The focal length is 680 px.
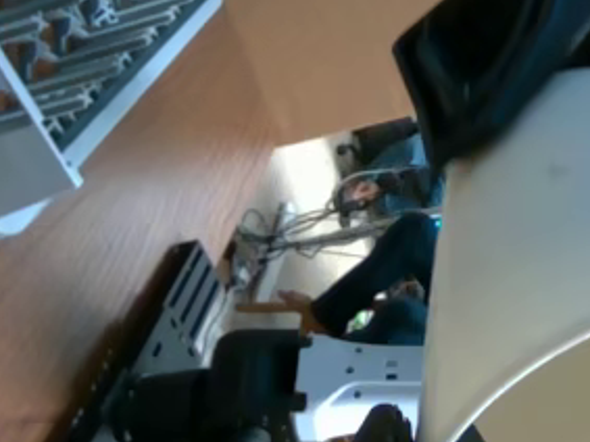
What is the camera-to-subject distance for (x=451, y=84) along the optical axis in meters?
0.154

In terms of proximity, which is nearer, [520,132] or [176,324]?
[520,132]

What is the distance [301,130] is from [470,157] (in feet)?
2.990

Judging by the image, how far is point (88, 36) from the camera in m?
0.599

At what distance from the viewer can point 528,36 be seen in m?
0.126

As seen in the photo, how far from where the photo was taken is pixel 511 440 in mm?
121

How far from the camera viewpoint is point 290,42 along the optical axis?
946 millimetres

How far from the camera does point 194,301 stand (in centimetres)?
68.5

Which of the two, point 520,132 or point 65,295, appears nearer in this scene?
point 520,132

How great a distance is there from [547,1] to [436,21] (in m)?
0.041

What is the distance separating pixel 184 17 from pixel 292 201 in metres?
2.131

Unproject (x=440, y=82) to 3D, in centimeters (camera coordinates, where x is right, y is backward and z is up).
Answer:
(3.4, -15.1, 3.2)

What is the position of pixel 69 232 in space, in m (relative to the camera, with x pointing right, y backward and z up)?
(-0.174, -0.571, -0.008)

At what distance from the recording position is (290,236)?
2.713m

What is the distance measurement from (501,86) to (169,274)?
594 mm

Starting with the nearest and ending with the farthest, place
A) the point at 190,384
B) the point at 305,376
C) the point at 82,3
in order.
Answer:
the point at 305,376, the point at 190,384, the point at 82,3

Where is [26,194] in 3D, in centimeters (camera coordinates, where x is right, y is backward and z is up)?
(-15.8, -43.6, 1.6)

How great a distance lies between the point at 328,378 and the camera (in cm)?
47.6

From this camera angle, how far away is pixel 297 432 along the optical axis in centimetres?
47.6

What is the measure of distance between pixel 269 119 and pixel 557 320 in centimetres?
96.1

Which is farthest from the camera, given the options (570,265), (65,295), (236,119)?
(236,119)

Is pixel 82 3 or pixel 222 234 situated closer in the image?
pixel 82 3

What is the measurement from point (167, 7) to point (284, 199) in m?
2.168
